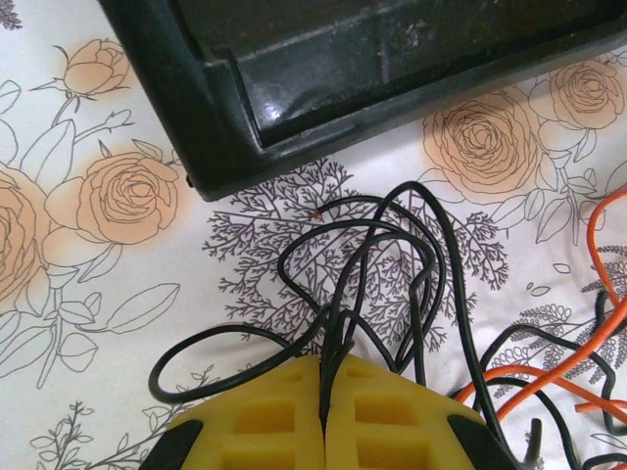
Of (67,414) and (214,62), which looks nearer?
(214,62)

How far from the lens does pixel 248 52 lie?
0.221 feet

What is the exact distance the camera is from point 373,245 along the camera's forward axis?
108 mm

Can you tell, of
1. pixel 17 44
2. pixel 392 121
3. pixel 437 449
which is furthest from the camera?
pixel 17 44

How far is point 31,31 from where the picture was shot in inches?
4.29

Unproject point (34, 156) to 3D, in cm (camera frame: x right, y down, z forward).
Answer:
(-7.7, -2.2, 10.3)

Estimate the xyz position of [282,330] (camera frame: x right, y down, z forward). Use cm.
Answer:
(-0.9, 2.5, 10.2)

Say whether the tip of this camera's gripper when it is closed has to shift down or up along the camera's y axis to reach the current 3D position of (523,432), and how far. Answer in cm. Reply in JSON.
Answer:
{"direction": "down", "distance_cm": 2.0}

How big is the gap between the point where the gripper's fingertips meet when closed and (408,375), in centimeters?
2.5

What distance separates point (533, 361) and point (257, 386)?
80 mm

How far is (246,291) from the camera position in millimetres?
103

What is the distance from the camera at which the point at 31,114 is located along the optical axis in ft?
0.344

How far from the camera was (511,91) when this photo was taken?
122 millimetres

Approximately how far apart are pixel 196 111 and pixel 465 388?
0.096 m

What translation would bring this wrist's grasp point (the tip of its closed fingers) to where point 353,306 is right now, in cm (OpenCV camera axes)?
(0.8, -1.5, 1.1)

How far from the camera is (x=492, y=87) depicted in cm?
9.2

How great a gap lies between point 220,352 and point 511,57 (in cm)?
10.0

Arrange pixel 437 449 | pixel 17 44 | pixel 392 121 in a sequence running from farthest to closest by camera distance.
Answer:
pixel 17 44 > pixel 392 121 > pixel 437 449

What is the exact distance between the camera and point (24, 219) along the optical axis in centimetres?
10.0

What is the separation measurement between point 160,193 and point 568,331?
4.85 inches

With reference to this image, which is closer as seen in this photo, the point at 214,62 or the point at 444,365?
the point at 214,62

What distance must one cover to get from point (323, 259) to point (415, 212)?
0.031 m

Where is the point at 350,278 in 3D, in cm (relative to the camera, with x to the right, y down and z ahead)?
(0.9, 1.2, 10.6)

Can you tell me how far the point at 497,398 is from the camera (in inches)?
4.13

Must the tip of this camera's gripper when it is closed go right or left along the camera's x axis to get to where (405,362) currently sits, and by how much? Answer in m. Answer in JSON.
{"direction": "right", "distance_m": 0.022}

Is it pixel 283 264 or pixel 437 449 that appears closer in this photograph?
pixel 437 449
